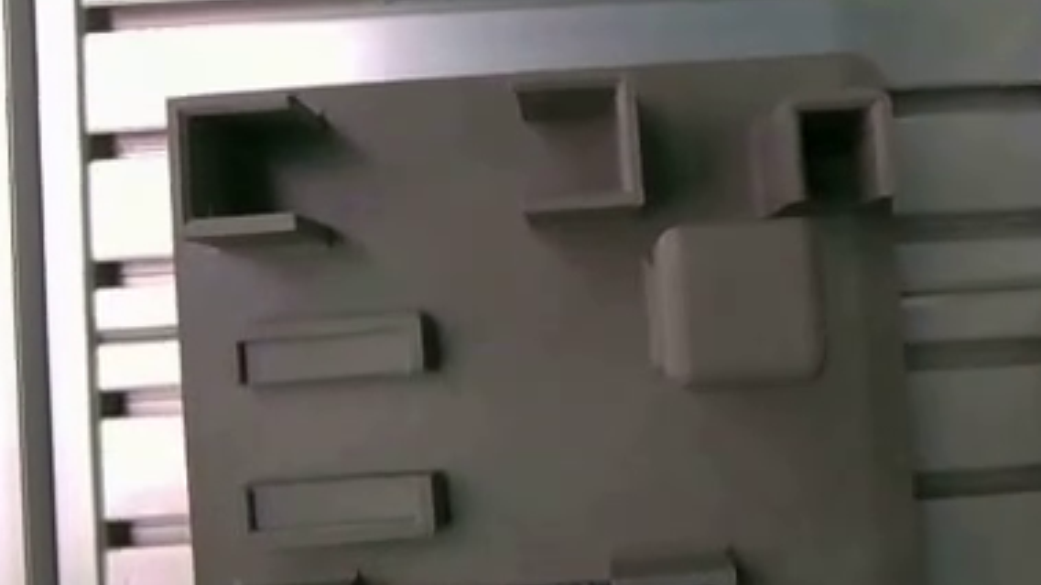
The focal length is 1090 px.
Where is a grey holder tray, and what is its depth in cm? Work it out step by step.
Position in the image: (545, 352)
Endpoints: (186, 450), (899, 403)
Apparent size = sqrt((899 - 186)**2 + (450 - 403)**2) = 715 px
Physical size ~ 21.4 cm
Distance = focal length * physical size / apparent size = 1090 * 21.4 / 715 = 32.6 cm
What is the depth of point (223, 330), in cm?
32.5
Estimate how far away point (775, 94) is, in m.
0.331
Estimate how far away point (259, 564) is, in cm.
32.2
